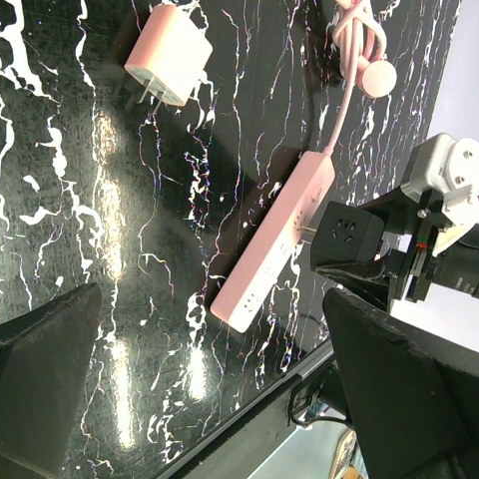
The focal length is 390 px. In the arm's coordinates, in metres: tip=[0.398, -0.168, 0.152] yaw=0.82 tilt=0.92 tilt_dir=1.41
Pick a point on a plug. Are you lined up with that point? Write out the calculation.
Plug: at (169, 57)
Going straight down, the gripper lands at: (47, 211)
Error right in the image ~ 0.073 m
Error up in the image ~ 0.086 m
Image right, in the arm's axes = (cos(yaw), sin(yaw)) = (cos(0.82), sin(0.82)) = (0.682, 0.731)
Image up, in the arm's axes = (-sin(yaw), cos(yaw)) = (-0.731, 0.682)
Move = error right * image right + error up * image up = 0.073 * (0.682, 0.731) + 0.086 * (-0.731, 0.682) = (-0.013, 0.112) m
Goal = tip + move = (0.398, -0.168) + (-0.013, 0.112) = (0.385, -0.056) m
Distance to move = sqrt((-0.013)**2 + 0.112**2) = 0.113 m
Lined up (within 0.02 m)? 0.113 >= 0.02, so no
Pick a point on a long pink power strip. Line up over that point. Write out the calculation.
Long pink power strip: at (257, 269)
Going straight down, the gripper lands at: (47, 211)
Error right in the image ~ 0.178 m
Error up in the image ~ -0.095 m
Image right, in the arm's axes = (cos(yaw), sin(yaw)) = (cos(0.82), sin(0.82)) = (0.682, 0.731)
Image up, in the arm's axes = (-sin(yaw), cos(yaw)) = (-0.731, 0.682)
Move = error right * image right + error up * image up = 0.178 * (0.682, 0.731) + (-0.095) * (-0.731, 0.682) = (0.191, 0.065) m
Goal = tip + move = (0.398, -0.168) + (0.191, 0.065) = (0.589, -0.103) m
Distance to move = sqrt(0.191**2 + 0.065**2) = 0.202 m
Lined up already (within 0.02 m)? 0.202 >= 0.02, so no
